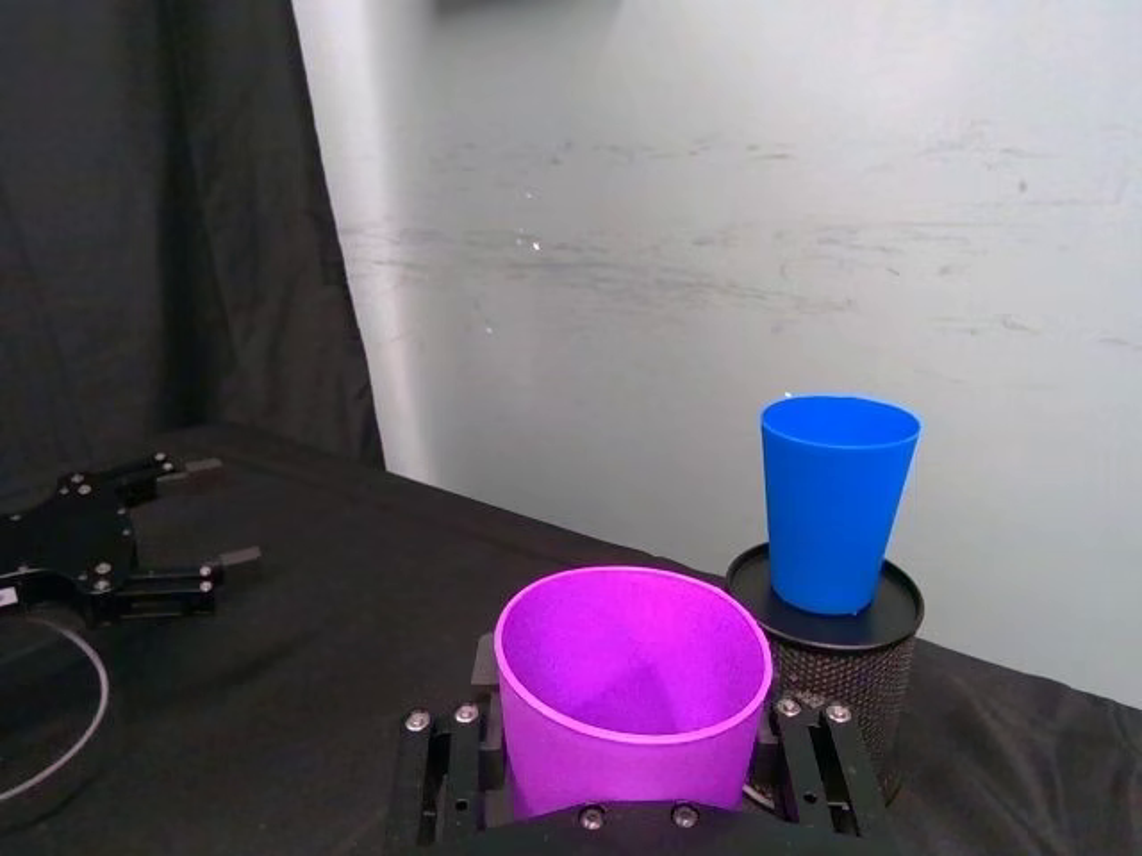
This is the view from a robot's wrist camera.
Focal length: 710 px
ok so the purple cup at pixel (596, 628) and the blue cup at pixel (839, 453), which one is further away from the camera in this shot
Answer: The blue cup
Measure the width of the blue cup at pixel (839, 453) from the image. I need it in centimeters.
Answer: 5.0 centimeters
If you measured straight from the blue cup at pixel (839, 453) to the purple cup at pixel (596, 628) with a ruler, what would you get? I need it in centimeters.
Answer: 14.3 centimeters
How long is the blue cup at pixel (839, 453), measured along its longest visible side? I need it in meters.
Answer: 0.096 meters
